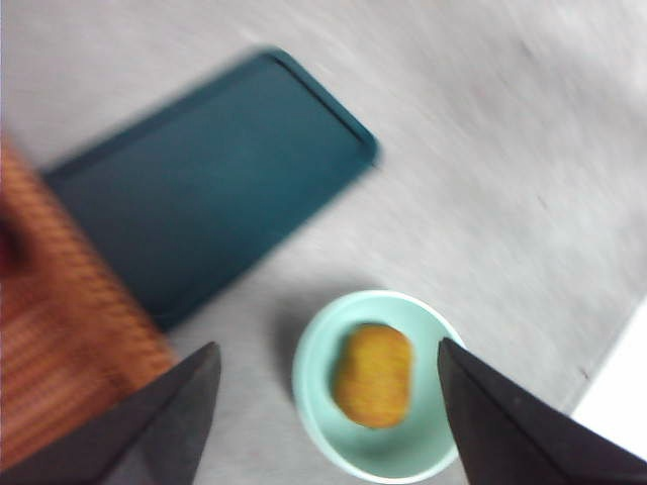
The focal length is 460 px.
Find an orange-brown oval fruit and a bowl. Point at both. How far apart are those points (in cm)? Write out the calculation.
Orange-brown oval fruit: at (371, 384), depth ≈ 30.9 cm
Bowl: at (409, 452), depth ≈ 31.4 cm
Difference in the image plane ≈ 5.4 cm
Depth difference = 31.4 - 30.9 = 0.5 cm
Distance = √(difference in the image plane² + depth difference²) = √(5.4² + 0.5²) = 5.4 cm
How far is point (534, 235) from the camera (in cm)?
43.3
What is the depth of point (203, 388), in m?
0.108
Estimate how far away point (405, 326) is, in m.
0.349
